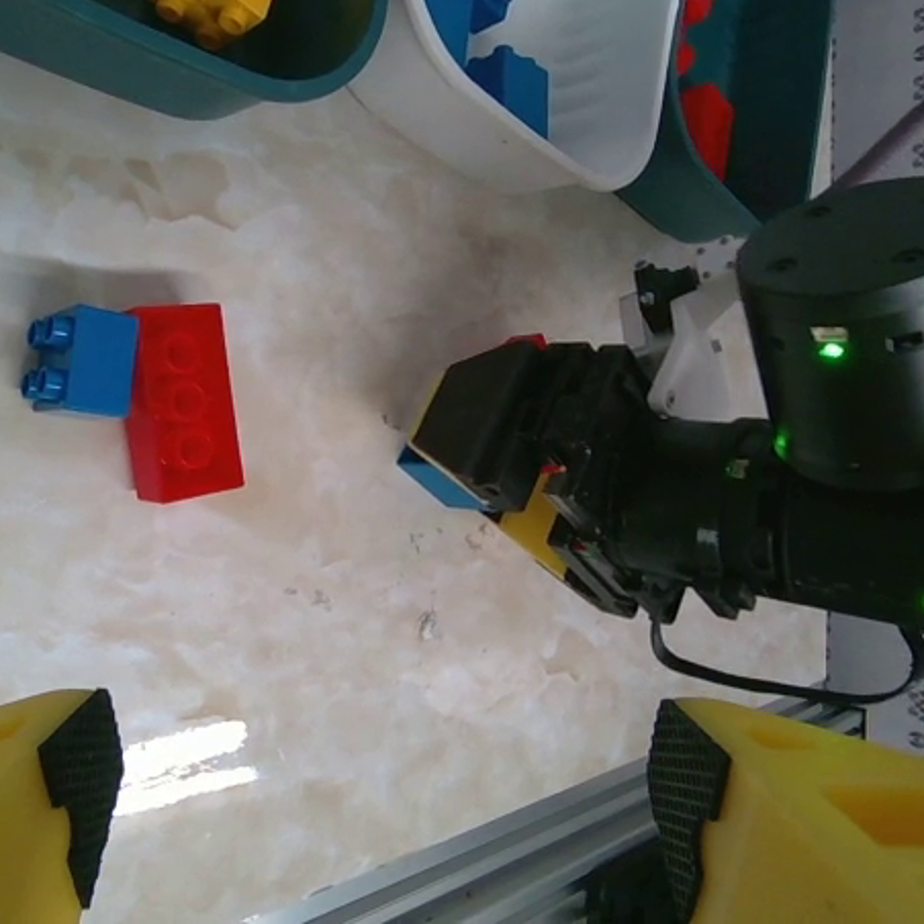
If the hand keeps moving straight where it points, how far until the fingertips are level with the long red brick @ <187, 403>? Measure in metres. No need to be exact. 0.17 metres.
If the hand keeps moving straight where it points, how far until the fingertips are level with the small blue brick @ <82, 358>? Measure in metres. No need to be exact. 0.15 metres.
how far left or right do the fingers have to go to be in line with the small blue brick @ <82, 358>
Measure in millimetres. 89 millimetres to the left.
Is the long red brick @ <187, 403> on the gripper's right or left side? Left.
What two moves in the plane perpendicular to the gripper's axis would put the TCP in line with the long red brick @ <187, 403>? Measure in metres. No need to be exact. 0.07 metres to the left, 0.03 metres down.
